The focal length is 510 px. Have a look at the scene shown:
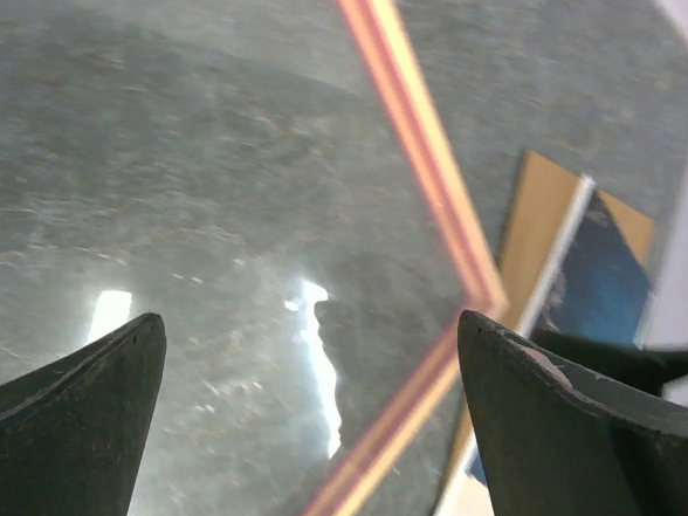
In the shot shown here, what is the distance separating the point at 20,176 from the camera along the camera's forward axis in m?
0.20

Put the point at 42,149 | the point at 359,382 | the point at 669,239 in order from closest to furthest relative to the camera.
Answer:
1. the point at 42,149
2. the point at 359,382
3. the point at 669,239

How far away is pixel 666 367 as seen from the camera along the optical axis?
0.35m

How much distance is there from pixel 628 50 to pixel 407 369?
0.41m

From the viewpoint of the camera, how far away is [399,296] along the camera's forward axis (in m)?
0.37

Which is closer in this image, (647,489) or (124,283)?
(647,489)

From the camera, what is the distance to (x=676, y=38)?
0.60m

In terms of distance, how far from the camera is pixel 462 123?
0.38 metres

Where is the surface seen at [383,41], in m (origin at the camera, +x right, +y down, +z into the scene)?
(0.023, -0.131, 0.309)

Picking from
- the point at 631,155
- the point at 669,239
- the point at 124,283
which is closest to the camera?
the point at 124,283

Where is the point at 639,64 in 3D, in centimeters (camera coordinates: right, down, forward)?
(31.3, -20.5, 55.4)

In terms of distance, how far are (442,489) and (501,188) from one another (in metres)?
0.26

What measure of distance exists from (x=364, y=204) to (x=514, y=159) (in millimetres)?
170

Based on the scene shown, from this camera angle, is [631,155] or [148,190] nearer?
[148,190]

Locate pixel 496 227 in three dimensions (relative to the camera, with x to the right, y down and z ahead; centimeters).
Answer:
(12.7, -2.5, 43.0)

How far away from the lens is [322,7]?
0.28 m

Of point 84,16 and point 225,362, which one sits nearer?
point 84,16

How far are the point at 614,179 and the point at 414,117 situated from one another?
1.087 ft

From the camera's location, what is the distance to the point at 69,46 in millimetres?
206

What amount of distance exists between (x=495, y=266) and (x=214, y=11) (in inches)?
11.87

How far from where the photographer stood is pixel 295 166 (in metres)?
0.29

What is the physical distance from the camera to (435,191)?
37.3 centimetres

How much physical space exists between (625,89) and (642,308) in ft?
0.94
